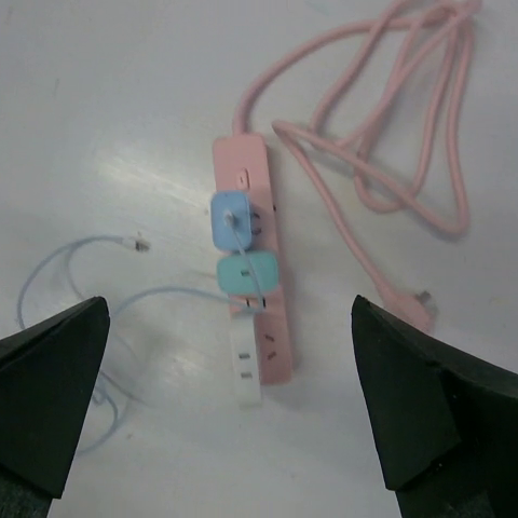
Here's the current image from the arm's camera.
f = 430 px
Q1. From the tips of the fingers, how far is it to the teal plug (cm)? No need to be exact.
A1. 15

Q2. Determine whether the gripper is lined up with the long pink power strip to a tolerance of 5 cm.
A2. no

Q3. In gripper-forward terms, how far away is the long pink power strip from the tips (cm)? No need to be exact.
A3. 20

